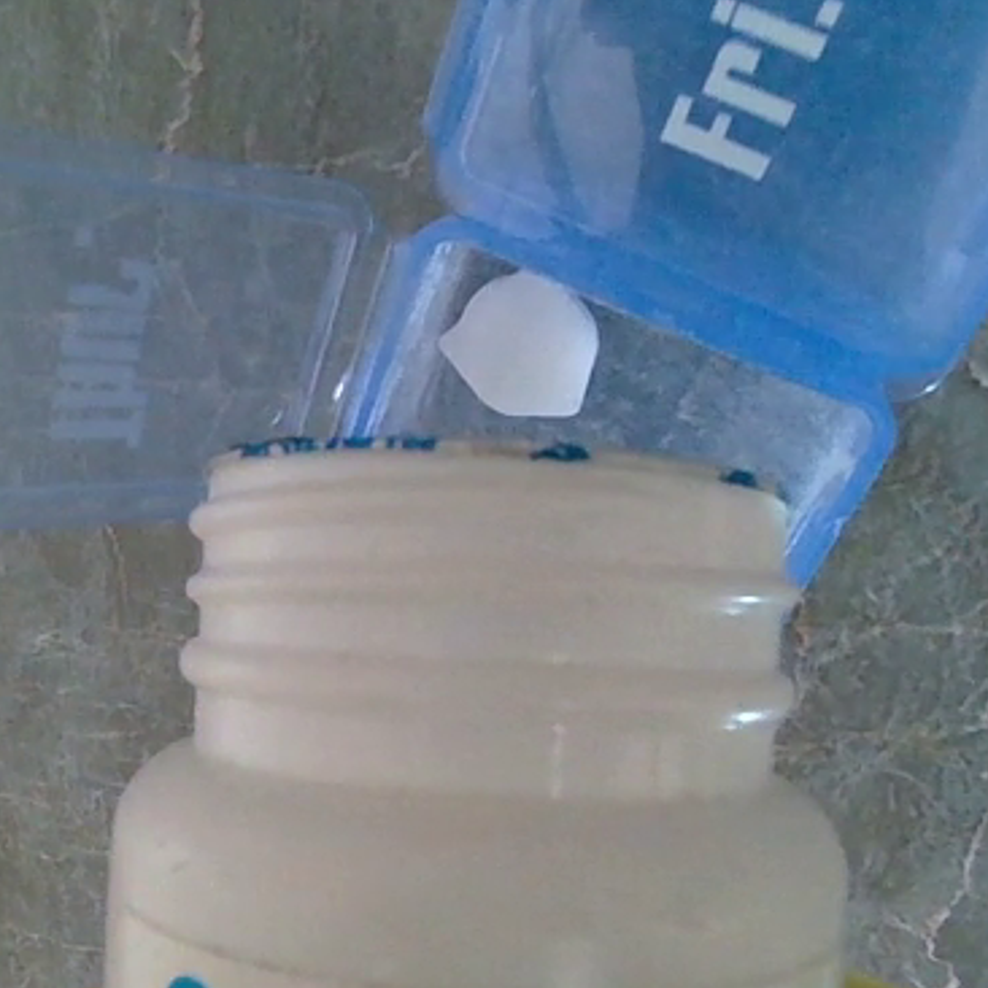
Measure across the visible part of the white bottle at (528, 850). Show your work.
True size ~ 4.3 cm
Edges: (114, 850), (838, 850)
Apparent size = 838 - 114 = 724 px
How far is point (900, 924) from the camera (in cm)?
12.6
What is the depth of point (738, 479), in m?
0.06
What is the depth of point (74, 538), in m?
0.13
